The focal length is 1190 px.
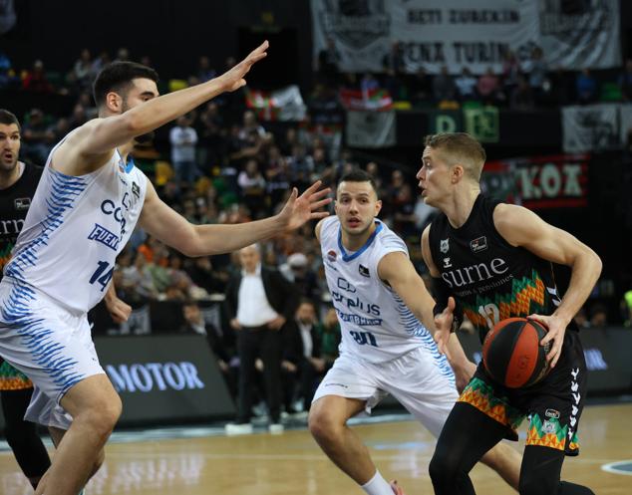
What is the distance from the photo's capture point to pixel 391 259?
24.4ft

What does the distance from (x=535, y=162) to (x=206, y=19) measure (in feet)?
27.8

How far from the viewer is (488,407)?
5871mm

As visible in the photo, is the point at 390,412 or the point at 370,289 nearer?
the point at 370,289

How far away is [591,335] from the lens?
18000mm

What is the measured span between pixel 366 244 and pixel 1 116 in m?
2.41

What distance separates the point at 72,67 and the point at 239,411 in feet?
47.1

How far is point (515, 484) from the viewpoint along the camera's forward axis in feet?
22.5

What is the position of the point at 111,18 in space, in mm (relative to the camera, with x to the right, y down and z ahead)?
(-4611, -5161, 26766)

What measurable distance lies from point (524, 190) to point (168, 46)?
8.81m

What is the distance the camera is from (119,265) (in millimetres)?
16031

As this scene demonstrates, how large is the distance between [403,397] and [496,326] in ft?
6.40

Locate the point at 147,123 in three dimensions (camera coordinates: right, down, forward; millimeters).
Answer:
(-757, -553, 5324)

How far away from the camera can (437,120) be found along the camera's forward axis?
90.8 ft

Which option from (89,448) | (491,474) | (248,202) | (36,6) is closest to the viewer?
(89,448)

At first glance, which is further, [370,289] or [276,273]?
[276,273]

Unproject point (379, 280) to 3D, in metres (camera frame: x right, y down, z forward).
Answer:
(0.40, 0.21, 7.53)

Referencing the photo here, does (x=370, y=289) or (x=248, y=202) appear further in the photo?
(x=248, y=202)

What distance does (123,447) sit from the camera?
11.7m

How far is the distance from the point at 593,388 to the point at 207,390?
635 cm

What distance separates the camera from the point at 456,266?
6035 millimetres

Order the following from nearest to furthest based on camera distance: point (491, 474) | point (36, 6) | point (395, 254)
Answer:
point (395, 254), point (491, 474), point (36, 6)

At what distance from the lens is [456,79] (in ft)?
98.2
